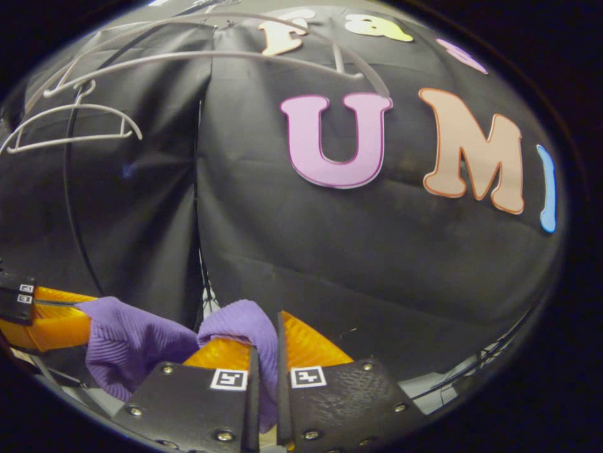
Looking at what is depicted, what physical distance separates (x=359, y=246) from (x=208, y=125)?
2.151 ft

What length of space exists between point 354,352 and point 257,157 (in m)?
0.76

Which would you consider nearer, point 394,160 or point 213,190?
point 394,160

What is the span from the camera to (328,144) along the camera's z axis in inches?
18.66

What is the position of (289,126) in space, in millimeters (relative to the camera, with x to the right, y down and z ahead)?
(-21, -316, 497)

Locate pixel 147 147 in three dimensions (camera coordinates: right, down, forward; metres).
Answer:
(-0.442, -0.277, 0.419)

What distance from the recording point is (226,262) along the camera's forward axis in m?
0.62

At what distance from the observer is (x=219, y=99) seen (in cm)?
52.8

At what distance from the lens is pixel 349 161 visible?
1.517 ft

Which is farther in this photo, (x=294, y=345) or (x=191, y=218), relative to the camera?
(x=191, y=218)

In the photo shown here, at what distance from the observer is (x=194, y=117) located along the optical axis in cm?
54.4

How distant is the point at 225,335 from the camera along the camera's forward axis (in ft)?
0.31

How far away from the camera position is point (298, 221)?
0.53 m

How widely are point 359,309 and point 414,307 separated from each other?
16.1cm

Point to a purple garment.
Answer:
(138, 346)

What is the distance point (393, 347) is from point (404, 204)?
0.49m

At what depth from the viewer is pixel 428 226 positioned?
41.4 cm

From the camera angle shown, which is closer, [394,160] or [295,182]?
[394,160]

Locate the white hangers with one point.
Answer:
[69, 126]
